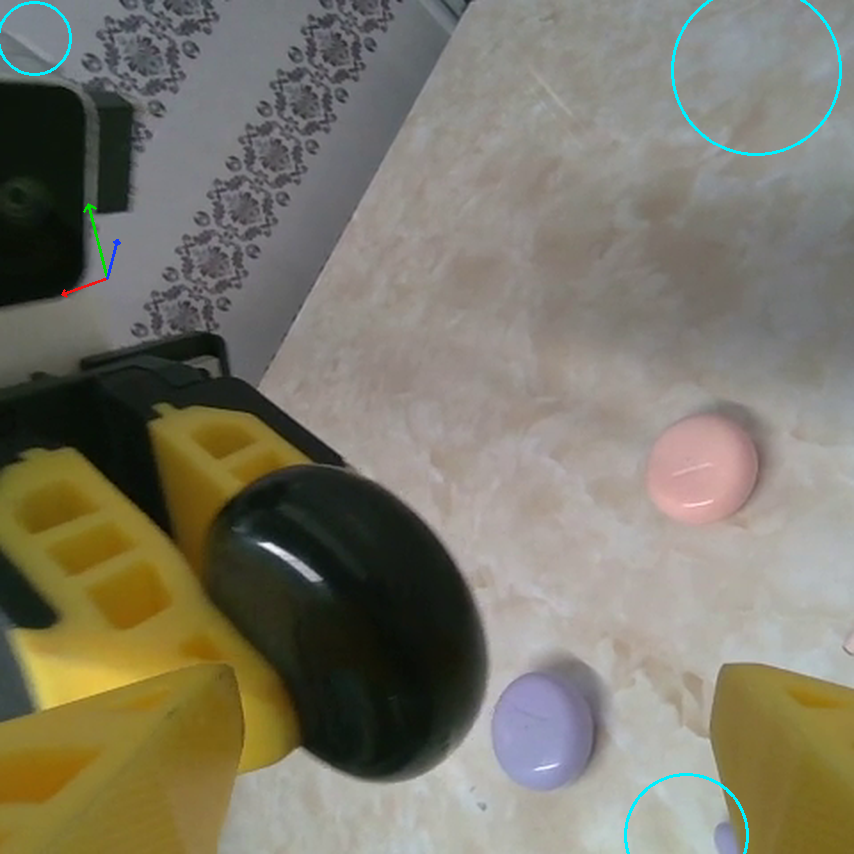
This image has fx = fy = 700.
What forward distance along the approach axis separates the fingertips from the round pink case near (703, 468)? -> ~0.192 m
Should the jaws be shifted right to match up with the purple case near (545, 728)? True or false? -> true
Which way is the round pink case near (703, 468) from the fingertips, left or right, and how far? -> right: 0.098 m
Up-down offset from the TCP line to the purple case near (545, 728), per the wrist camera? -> down: 0.172 m
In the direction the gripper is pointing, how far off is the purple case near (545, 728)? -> ~0.147 m
